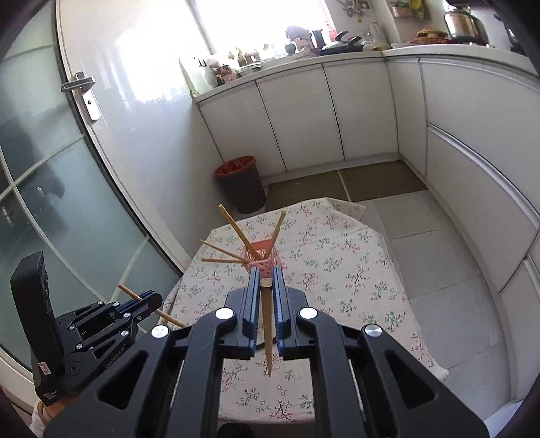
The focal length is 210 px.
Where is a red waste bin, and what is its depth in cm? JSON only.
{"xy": [239, 178], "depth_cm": 114.9}
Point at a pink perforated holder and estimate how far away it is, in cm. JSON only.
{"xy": [267, 265], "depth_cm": 47.2}
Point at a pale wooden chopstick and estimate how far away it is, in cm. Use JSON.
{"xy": [244, 260], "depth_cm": 47.1}
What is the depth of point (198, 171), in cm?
108.6
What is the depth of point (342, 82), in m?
0.943
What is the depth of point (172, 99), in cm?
89.8
